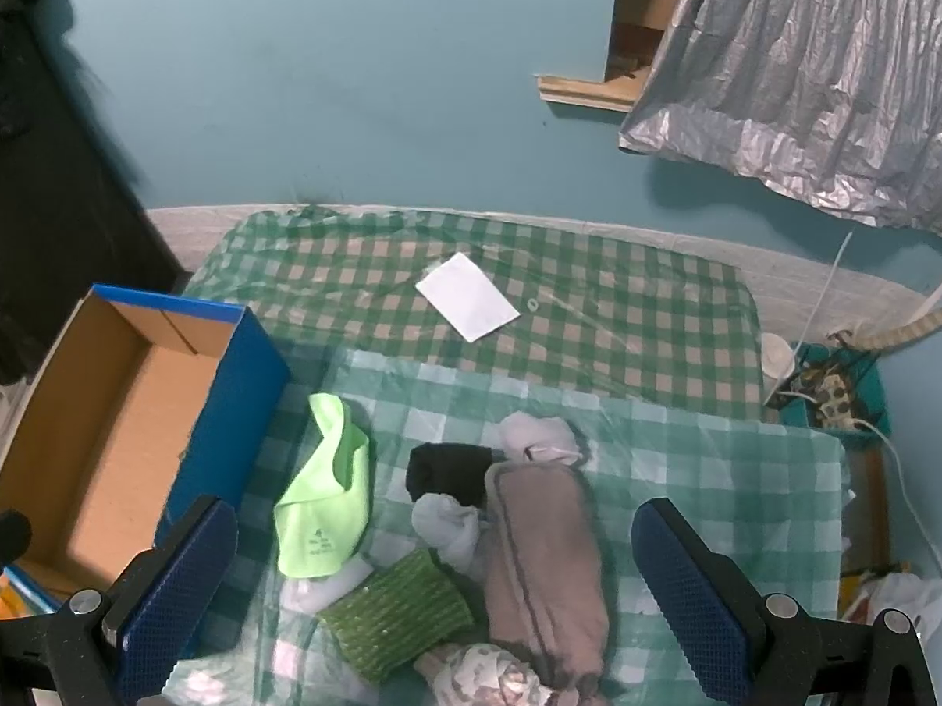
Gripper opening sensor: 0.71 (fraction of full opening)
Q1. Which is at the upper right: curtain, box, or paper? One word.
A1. Curtain

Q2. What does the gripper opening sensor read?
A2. 0.71 of full opening

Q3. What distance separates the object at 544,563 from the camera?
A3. ~313 mm.

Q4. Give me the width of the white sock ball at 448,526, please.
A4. ~52 mm.

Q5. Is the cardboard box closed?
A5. No, the box is open.

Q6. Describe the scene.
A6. Several cloth items, some rolled or bunched up, lie on a checked covering between two dark gripper fingers. An open cardboard box stands on the left, and a flat rectangular item lies further back. Behind them is a painted wall with a shiny curtain at the upper right.

